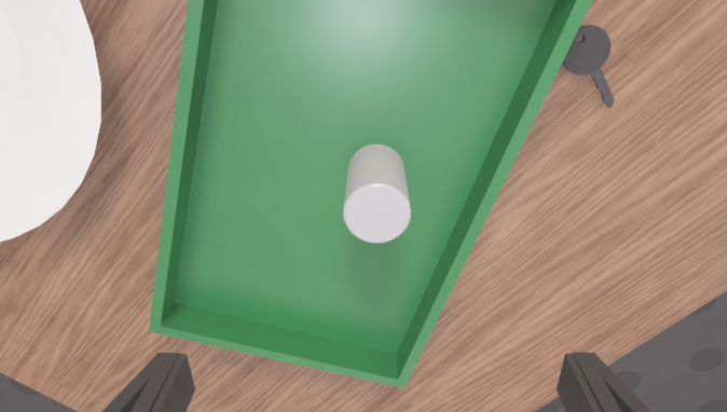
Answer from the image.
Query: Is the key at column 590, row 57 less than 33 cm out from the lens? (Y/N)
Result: Y
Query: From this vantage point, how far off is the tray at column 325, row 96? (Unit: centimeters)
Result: It's roughly 25.6 cm from the lens.
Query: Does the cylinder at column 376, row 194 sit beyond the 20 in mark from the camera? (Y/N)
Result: N
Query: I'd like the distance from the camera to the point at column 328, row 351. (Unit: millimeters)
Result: The point at column 328, row 351 sits about 324 mm away.
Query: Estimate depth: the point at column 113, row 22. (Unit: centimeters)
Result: 24.4 cm or so.
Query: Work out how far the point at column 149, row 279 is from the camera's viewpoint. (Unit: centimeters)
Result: 31.7 cm from the camera.
